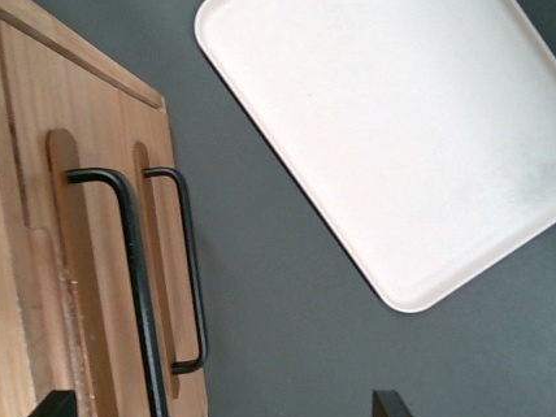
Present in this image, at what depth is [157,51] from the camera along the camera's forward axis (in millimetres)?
513

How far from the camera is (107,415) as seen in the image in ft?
0.83

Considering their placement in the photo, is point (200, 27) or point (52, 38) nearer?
point (52, 38)

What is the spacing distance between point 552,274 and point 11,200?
51.0 centimetres

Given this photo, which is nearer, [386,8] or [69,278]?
[69,278]

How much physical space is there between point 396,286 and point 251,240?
158 millimetres

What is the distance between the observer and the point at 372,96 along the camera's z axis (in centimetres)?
51.1

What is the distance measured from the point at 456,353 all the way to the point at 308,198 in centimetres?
22.6

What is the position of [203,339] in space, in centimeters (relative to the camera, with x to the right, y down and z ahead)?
(-6.0, 10.5, 39.3)

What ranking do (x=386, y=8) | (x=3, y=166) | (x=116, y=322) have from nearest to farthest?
1. (x=3, y=166)
2. (x=116, y=322)
3. (x=386, y=8)

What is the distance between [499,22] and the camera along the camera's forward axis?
50.4 centimetres

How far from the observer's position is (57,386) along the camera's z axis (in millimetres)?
218

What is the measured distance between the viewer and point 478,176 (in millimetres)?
515

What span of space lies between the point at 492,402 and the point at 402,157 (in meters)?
0.28

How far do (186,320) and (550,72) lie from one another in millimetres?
428

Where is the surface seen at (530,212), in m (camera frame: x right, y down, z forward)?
(0.254, 0.004, 0.516)

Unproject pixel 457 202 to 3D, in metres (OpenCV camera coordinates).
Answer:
(0.181, -0.006, 0.517)

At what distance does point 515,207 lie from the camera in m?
0.52

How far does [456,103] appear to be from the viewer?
51.0 cm

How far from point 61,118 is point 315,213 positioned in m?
0.31

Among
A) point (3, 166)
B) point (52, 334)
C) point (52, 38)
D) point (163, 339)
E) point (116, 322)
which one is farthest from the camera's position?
point (163, 339)

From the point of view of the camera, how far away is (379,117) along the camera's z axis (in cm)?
51.3

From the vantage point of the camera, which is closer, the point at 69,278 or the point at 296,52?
the point at 69,278
